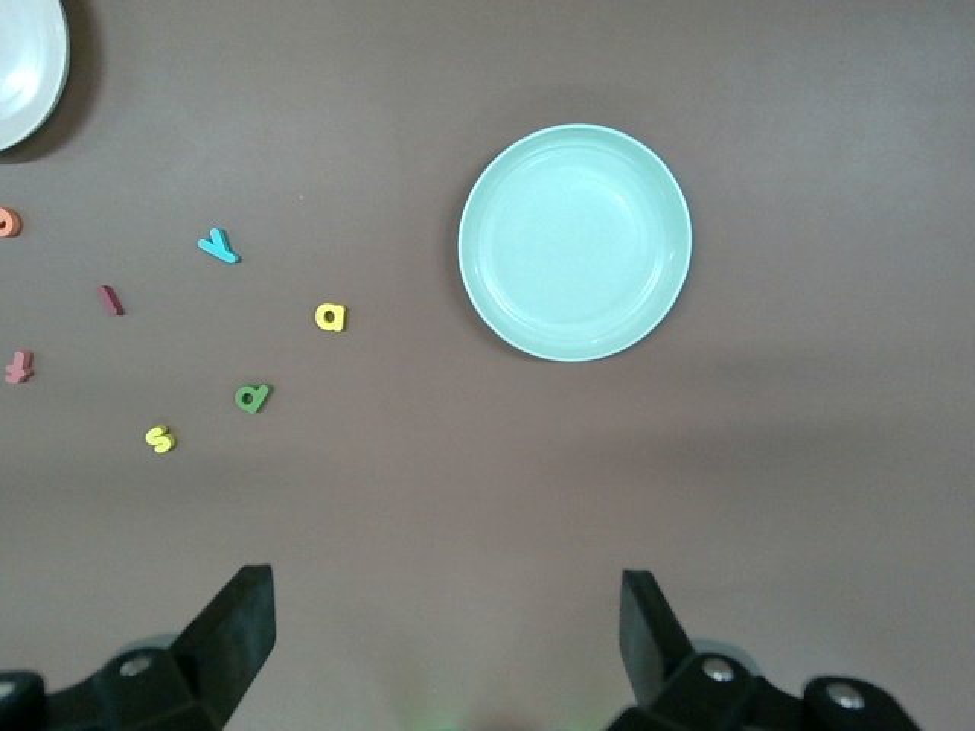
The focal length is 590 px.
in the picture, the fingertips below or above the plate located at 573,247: below
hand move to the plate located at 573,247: 0.087 m right / 0.124 m up / 0.374 m forward
